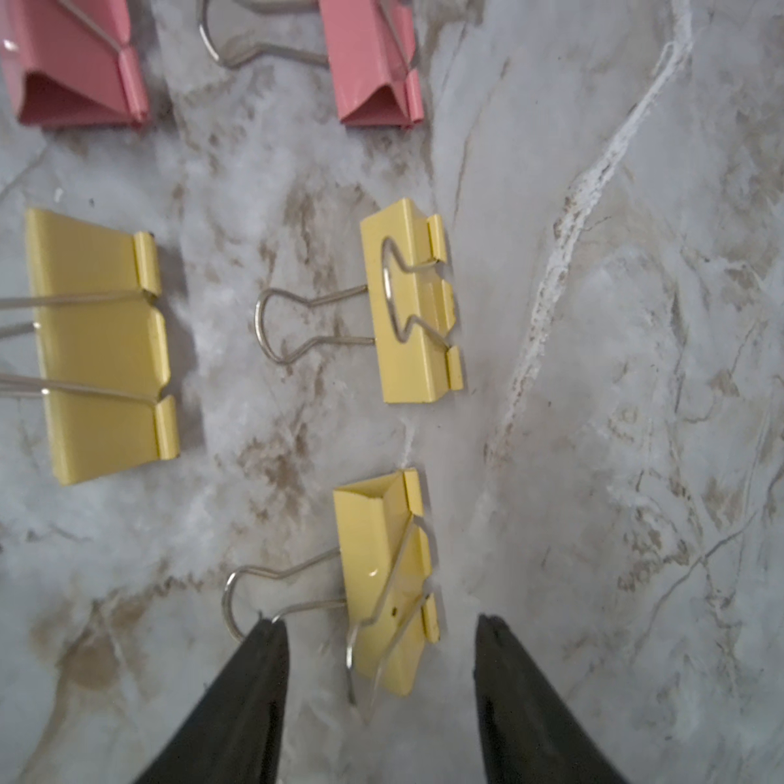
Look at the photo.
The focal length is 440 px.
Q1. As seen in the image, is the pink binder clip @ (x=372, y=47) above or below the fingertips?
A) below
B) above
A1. B)

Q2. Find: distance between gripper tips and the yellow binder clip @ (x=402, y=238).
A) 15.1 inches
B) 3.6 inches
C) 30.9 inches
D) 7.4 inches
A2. B)

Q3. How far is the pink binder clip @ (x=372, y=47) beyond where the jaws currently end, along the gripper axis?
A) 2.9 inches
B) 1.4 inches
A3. A)

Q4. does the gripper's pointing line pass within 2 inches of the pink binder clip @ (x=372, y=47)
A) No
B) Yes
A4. A)

